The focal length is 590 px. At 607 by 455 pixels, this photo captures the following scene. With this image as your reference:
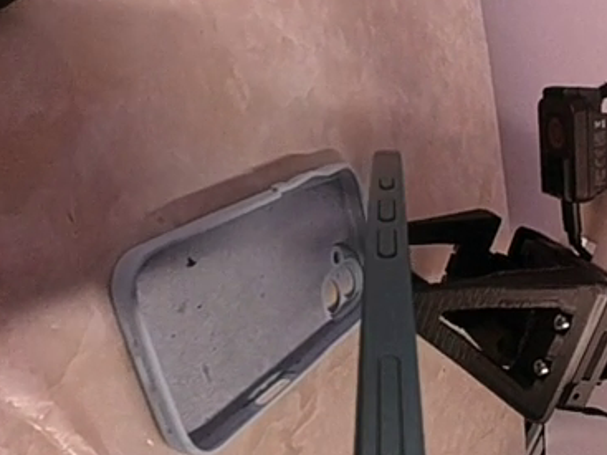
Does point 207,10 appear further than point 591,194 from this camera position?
No

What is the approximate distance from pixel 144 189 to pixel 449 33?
343 mm

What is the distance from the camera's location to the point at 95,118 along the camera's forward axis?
6.93 inches

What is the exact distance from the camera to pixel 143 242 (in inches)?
7.50

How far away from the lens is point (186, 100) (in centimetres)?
21.0

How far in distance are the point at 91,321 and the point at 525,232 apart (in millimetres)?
234

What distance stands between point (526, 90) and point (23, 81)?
56.3 cm

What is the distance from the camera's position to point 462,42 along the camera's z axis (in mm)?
480

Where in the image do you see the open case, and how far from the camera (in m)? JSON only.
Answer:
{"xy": [248, 305], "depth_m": 0.232}

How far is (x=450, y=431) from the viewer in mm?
398

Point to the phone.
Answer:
[387,404]

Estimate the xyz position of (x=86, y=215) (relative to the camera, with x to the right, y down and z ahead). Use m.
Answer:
(-0.067, -0.004, 0.172)

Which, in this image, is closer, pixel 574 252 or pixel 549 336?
pixel 549 336

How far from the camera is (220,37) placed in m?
0.227

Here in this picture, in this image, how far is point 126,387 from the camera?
0.582ft

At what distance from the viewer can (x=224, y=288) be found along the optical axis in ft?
0.722

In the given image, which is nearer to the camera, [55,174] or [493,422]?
[55,174]

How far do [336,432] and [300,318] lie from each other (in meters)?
0.064

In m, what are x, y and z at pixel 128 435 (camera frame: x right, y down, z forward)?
(-0.058, 0.066, 0.175)
